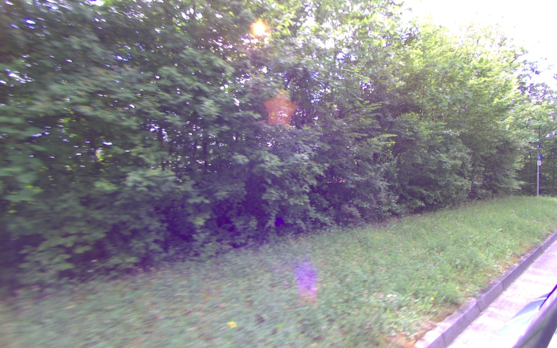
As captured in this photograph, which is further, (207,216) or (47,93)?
(207,216)

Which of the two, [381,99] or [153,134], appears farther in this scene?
[381,99]

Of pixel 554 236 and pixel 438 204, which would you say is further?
pixel 438 204

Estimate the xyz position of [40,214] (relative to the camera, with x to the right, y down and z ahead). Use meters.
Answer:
(-2.40, 0.39, 3.04)

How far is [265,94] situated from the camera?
172 inches

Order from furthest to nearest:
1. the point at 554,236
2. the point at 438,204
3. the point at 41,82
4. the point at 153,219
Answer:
the point at 438,204 → the point at 554,236 → the point at 153,219 → the point at 41,82

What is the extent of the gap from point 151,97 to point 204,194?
1.53 meters

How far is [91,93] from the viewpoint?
130 inches

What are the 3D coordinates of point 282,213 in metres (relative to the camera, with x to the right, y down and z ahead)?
(0.08, 0.73, 5.97)

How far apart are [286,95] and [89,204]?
2.84 m

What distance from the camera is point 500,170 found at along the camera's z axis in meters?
15.1

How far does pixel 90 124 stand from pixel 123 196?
0.80 metres

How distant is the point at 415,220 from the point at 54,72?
23.7 ft

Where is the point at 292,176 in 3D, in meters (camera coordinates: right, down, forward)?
(0.28, 0.05, 6.02)

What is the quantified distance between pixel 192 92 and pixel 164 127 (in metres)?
0.63

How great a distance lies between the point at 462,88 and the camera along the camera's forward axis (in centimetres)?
928

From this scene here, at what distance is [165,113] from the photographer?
399 centimetres

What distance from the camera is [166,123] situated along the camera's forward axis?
3.61 metres

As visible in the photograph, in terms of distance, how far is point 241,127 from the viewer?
4.77 metres

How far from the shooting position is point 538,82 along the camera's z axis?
68.6 feet

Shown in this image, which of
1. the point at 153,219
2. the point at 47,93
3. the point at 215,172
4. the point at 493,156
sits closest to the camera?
the point at 47,93

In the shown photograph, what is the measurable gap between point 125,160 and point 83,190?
0.53 metres

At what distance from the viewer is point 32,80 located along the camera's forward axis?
9.09 ft
